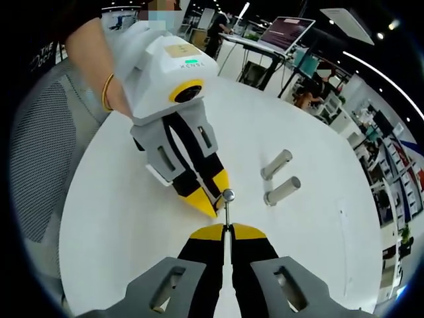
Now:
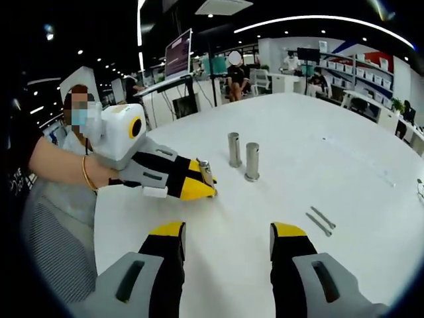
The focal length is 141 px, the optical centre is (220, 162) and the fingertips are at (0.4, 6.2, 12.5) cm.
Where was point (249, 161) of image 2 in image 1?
[281, 189]
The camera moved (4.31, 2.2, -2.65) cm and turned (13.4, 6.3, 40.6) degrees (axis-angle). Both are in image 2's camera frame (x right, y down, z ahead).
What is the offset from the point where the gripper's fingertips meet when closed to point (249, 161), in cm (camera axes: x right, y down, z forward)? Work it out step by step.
In image 1: (281, 189)
Lens distortion: too large to triangulate
Estimated depth ≈ 21.3 cm
Right of the camera = (x - centre x) · depth / focal length = (249 - 220) · 21.3 / 141 = 4.4 cm
Down from the camera = (y - centre y) · depth / focal length = (161 - 162) · 21.3 / 141 = -0.2 cm
Offset = (right, down, depth) - fingertips = (4.4, -0.2, 21.3) - (0.4, 6.2, 12.5) = (4.0, -6.4, 8.8) cm
Between the fingers? no
